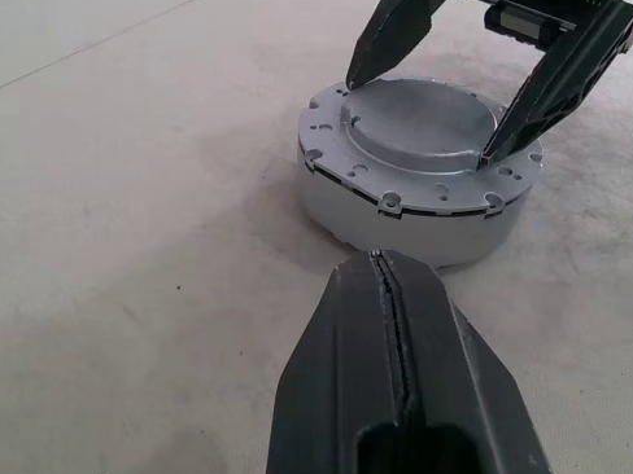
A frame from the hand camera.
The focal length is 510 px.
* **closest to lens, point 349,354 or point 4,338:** point 349,354
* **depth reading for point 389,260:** 82 millimeters
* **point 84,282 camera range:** 180 millimeters
